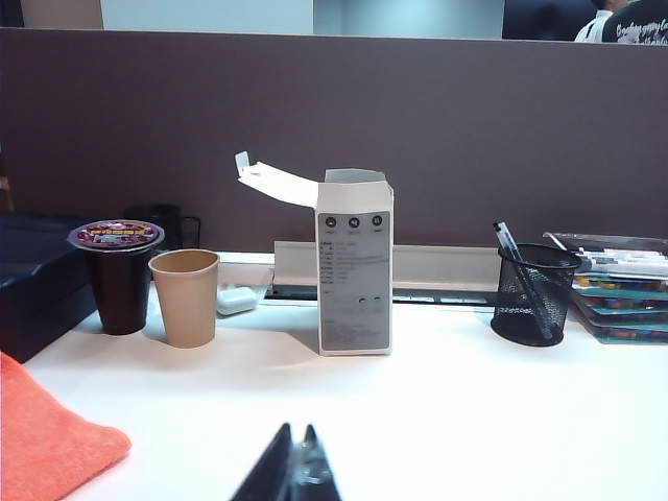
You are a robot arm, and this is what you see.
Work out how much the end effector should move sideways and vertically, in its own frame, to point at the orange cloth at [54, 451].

left 20.7 cm / down 22.2 cm

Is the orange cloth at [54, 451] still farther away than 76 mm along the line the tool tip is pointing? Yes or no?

yes

